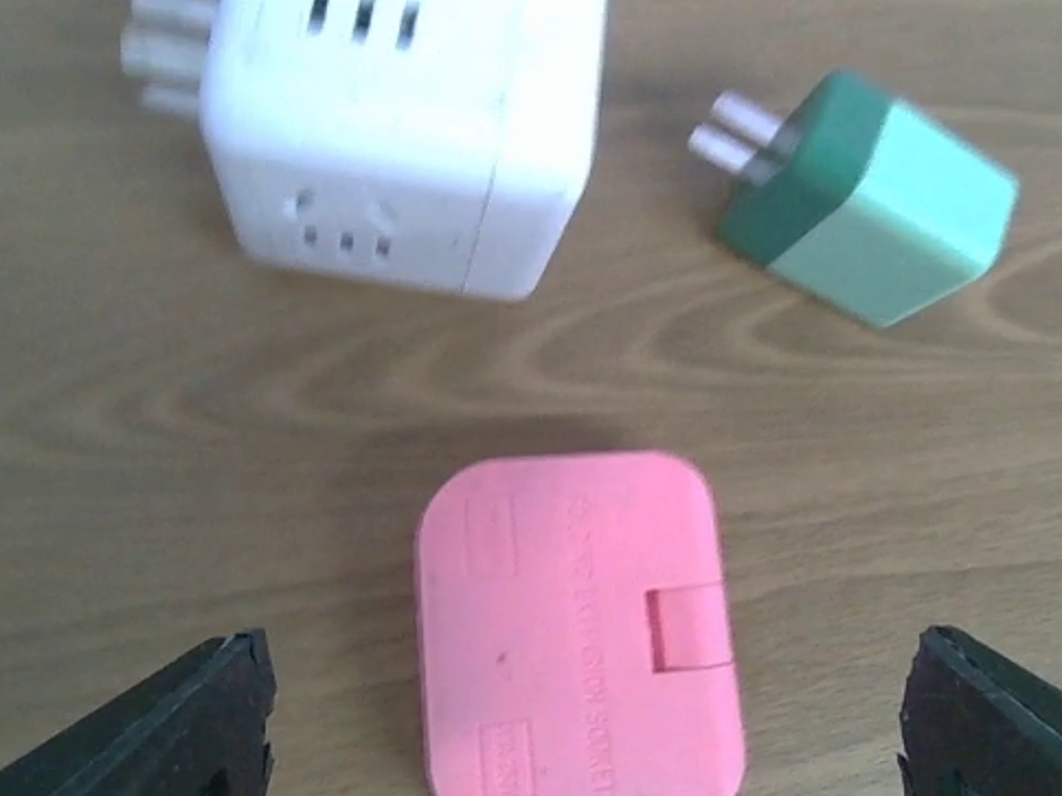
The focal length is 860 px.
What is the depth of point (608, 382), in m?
0.18
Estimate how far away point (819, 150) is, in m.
0.16
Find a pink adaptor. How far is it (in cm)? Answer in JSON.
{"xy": [584, 715], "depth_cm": 14.4}
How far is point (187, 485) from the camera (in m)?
0.16
